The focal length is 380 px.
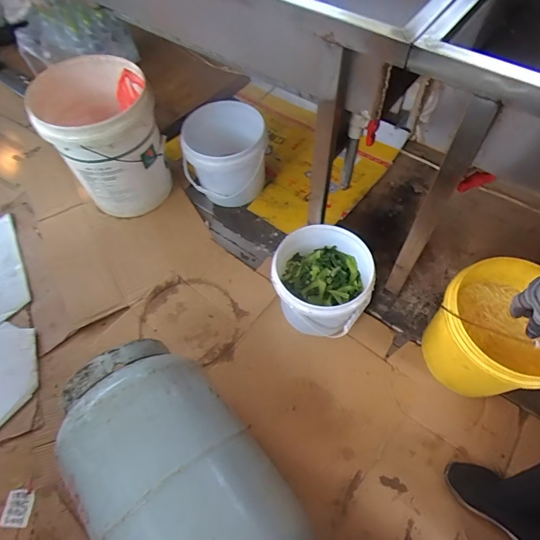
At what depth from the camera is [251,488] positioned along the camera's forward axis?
61.4 cm

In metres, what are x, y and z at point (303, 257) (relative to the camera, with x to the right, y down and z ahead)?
(0.089, -0.034, 1.034)

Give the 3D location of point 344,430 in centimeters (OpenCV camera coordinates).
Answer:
(17.6, 37.7, 90.5)

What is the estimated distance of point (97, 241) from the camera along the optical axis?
119.5cm

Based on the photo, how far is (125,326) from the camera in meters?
1.067

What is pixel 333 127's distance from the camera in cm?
73.5

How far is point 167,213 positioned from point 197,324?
1.320 feet

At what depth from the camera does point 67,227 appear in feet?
3.994

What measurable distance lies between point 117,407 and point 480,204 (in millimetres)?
1142

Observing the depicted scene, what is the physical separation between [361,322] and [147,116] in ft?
2.596

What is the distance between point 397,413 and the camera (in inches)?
36.64

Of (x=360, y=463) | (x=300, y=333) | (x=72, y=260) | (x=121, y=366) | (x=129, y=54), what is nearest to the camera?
(x=121, y=366)

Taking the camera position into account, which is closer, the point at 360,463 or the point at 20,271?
the point at 360,463

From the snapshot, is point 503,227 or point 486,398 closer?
point 486,398

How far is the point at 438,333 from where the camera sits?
2.917ft

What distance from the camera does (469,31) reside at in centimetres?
63.8

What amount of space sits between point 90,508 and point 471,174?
0.867m

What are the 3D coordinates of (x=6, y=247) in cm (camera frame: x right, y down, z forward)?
(-80.8, -7.0, 117.6)

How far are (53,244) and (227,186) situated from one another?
22.33 inches

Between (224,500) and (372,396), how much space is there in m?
0.485

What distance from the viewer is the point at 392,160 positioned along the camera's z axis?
1.361m

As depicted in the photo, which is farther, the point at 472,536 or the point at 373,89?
the point at 472,536

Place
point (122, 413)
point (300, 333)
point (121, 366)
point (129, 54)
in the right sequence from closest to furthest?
point (122, 413) → point (121, 366) → point (300, 333) → point (129, 54)
